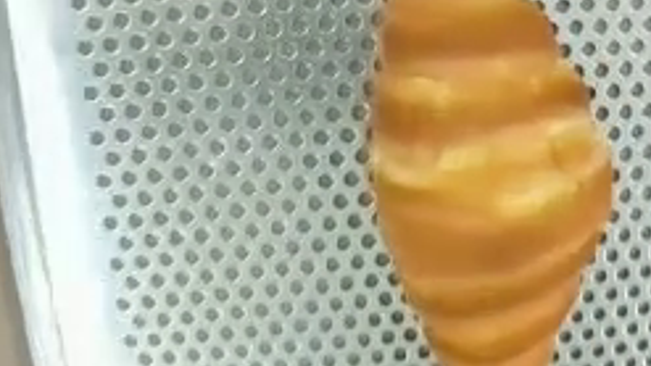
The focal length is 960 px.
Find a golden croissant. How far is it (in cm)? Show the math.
Pixel: (491, 159)
Opposite edges: (378, 202), (596, 130)
Apparent size = sqrt((596 - 378)**2 + (202 - 130)**2) = 230 px
Actual size ~ 6.3 cm
Distance from the camera = focal length * actual size / apparent size = 960 * 6.3 / 230 = 26.3 cm
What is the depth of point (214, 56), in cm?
28.4
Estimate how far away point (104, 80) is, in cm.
28.0
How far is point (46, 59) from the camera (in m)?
0.277
